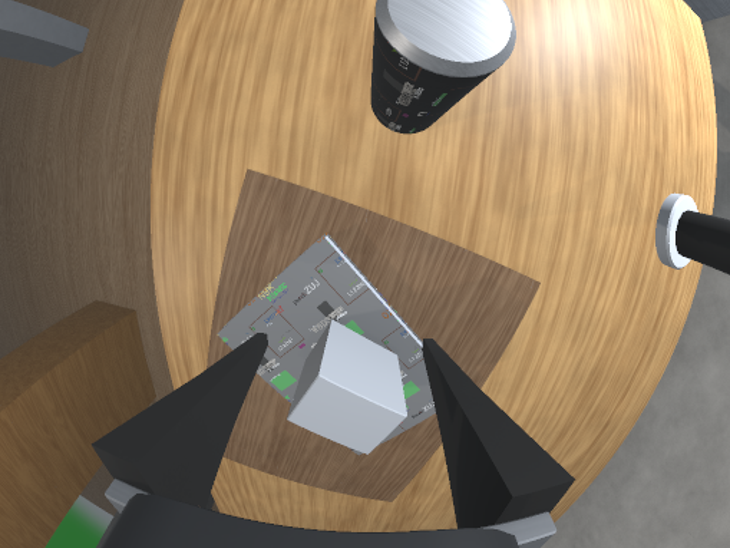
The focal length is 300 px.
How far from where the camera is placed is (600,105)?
19.0cm

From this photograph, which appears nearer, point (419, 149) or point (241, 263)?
point (419, 149)

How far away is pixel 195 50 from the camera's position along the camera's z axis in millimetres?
181

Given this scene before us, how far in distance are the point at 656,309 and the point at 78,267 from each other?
2.211 metres

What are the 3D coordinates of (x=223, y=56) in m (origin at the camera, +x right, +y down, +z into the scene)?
(-0.119, -0.182, 0.185)

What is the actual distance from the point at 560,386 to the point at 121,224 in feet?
5.444

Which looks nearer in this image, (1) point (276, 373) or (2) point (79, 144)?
(1) point (276, 373)

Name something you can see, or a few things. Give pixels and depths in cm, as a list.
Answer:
- can (433, 55): 7.8 cm
- box (349, 390): 16.2 cm
- book (311, 312): 22.8 cm

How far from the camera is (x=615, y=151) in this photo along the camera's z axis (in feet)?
0.663

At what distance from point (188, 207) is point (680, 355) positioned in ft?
2.192

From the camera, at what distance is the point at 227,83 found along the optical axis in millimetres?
193

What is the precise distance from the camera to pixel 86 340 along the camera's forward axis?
0.870 meters

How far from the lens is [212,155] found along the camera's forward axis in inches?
8.29

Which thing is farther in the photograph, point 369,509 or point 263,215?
point 369,509

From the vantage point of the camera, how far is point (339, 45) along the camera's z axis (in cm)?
18.5

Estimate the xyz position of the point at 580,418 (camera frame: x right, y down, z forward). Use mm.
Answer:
(289, 194, 297)

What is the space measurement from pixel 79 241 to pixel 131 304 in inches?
20.09

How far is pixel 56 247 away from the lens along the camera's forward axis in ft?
3.668
